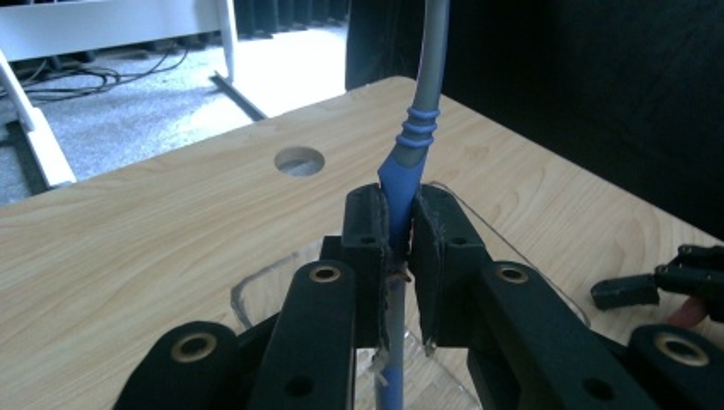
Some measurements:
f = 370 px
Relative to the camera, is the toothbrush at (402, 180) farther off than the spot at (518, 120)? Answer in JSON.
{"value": false}

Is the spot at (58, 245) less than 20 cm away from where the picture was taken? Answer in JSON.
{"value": false}

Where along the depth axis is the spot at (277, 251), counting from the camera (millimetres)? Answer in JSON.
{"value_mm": 285}

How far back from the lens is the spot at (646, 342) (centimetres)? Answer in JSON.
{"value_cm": 5.7}

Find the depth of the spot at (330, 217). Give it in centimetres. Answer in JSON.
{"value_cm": 31.7}

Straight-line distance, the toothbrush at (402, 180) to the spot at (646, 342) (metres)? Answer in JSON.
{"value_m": 0.060}

